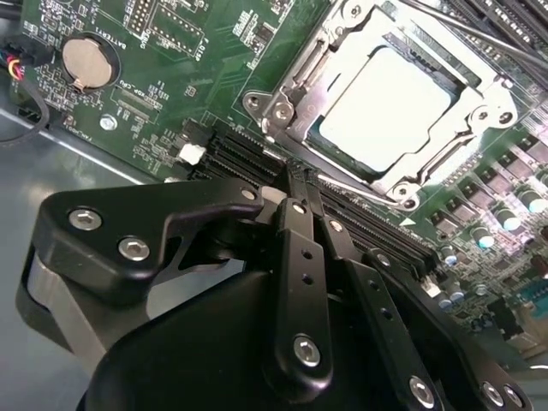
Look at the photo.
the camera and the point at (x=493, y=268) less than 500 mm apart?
Yes.

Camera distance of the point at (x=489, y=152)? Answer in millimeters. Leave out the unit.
155

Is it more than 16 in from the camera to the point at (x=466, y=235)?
No.

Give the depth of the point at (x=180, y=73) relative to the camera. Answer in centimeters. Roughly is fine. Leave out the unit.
14

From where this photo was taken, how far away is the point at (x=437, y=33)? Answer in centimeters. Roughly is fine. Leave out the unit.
13

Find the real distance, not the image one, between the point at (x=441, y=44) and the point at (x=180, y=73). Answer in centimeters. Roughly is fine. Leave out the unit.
11

